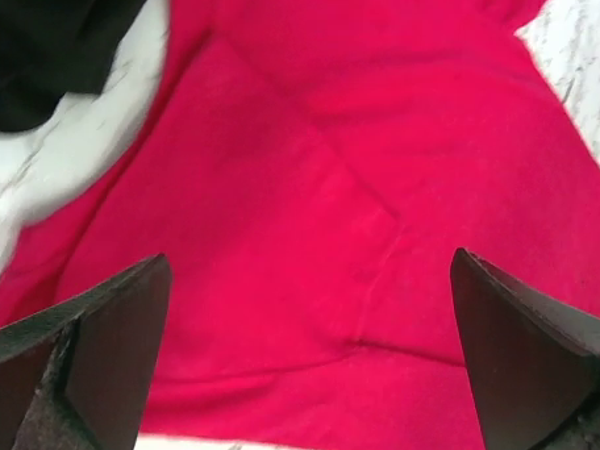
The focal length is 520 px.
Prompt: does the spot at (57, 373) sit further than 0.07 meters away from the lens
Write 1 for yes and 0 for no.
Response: 1

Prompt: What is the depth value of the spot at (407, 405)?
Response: 0.429 meters

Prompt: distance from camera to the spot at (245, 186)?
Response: 0.287 meters

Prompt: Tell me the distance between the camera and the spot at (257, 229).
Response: 0.300 meters

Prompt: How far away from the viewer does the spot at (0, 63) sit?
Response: 0.179 meters

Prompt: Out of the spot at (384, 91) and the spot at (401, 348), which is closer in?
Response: The spot at (384, 91)

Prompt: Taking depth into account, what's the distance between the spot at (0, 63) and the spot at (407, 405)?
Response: 0.376 meters

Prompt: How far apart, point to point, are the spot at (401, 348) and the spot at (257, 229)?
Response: 0.175 meters

